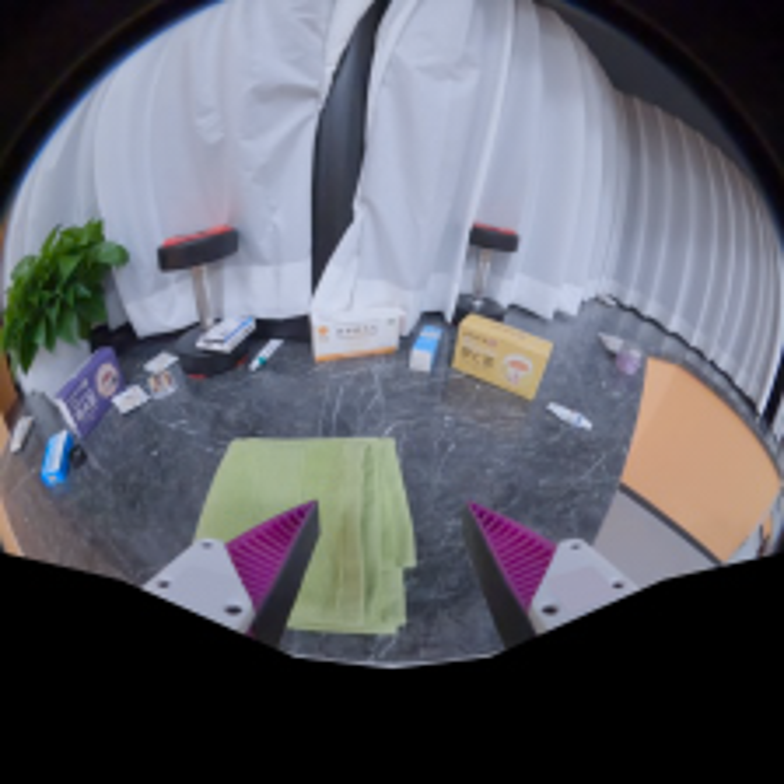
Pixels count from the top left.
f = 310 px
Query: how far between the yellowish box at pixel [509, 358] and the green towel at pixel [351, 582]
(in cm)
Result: Roughly 43.7 cm.
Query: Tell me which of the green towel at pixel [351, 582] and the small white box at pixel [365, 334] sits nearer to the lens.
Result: It's the green towel.
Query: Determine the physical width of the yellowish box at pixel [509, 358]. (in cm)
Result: About 10.3 cm, judging by the image.
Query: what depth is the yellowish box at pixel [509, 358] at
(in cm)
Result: About 51.5 cm from the camera.
